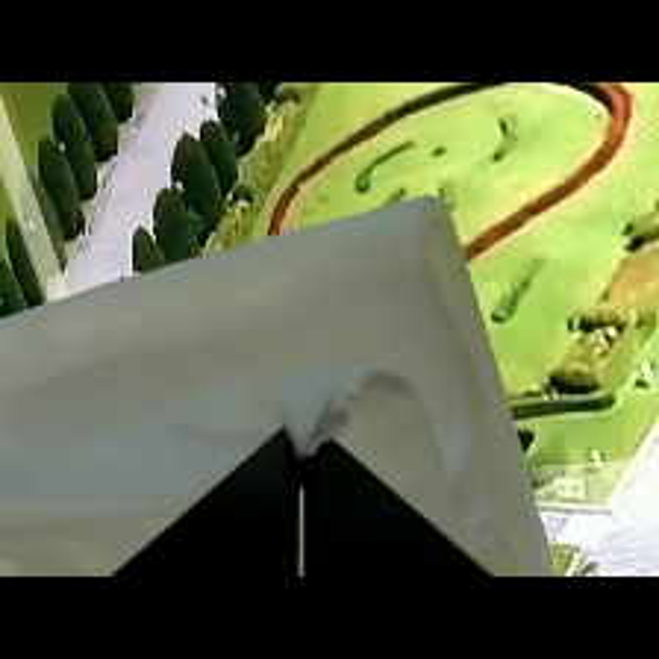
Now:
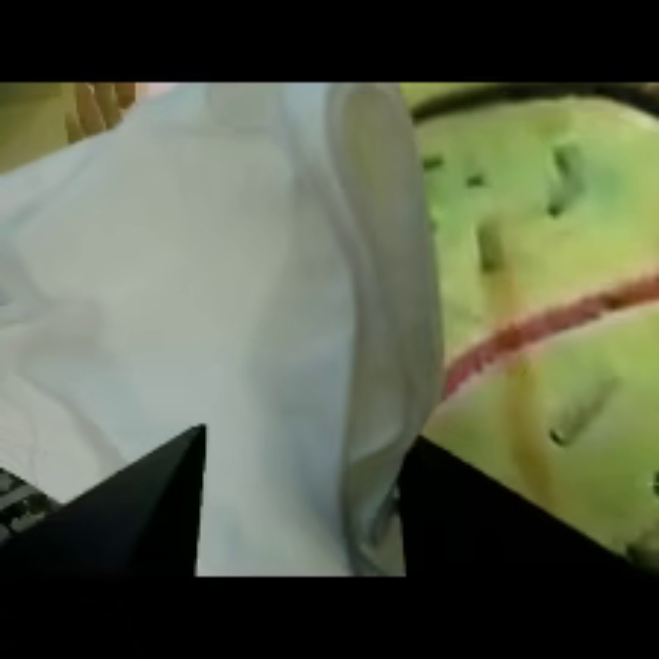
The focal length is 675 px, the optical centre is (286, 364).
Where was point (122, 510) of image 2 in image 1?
on the gripper
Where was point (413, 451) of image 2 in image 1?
on the gripper
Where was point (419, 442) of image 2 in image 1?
on the gripper
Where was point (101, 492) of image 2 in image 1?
on the gripper
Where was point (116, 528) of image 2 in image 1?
on the gripper
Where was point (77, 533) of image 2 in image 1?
on the gripper
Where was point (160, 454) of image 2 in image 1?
on the gripper
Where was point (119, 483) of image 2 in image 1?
on the gripper
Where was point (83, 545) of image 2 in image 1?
on the gripper
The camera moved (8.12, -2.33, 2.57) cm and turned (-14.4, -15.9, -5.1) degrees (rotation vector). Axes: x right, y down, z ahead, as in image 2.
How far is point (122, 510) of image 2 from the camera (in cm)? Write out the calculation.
In image 1: it moves with the camera, so can't triangulate
Depth: about 11.7 cm
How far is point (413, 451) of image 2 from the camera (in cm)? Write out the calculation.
In image 1: it moves with the camera, so can't triangulate
Depth: about 15.0 cm
